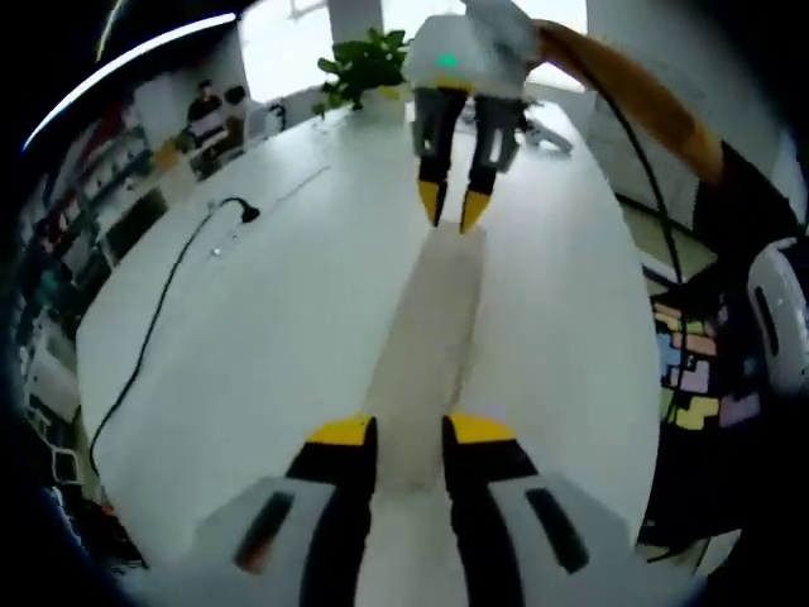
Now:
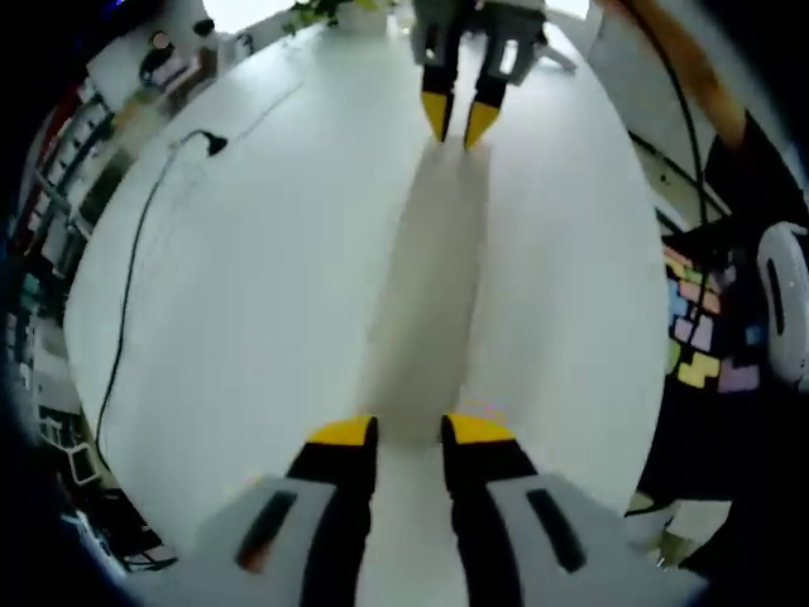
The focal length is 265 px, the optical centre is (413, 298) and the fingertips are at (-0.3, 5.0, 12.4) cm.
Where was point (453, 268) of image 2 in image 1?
[450, 334]
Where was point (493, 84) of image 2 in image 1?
[484, 172]
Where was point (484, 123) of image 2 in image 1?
[477, 209]
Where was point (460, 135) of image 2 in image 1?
[456, 221]
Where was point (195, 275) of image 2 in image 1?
[221, 323]
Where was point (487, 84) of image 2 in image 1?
[478, 172]
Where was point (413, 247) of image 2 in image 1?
[415, 316]
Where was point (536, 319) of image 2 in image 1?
[528, 375]
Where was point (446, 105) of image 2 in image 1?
[439, 194]
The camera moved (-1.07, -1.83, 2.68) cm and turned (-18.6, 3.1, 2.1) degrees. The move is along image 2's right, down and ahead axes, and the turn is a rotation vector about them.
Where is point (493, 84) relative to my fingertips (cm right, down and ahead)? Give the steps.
Same point in image 1: (484, 172)
Lens distortion: too large to triangulate
Estimated depth ≈ 13.7 cm
Right of the camera ≈ 5.8 cm
Down from the camera ≈ -15.4 cm
From the fingertips = (right, down, depth) - fingertips = (5.8, -15.4, 13.7) - (-0.3, 5.0, 12.4) = (6.1, -20.4, 1.3) cm
Between the fingers? no
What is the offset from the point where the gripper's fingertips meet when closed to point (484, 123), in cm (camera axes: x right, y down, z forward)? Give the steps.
Same point in image 1: (477, 209)
Lens distortion: too large to triangulate
Estimated depth ≈ 16.8 cm
Right of the camera ≈ 5.6 cm
Down from the camera ≈ -13.7 cm
From the fingertips = (right, down, depth) - fingertips = (5.6, -13.7, 16.8) - (-0.3, 5.0, 12.4) = (5.9, -18.7, 4.4) cm
Between the fingers? no
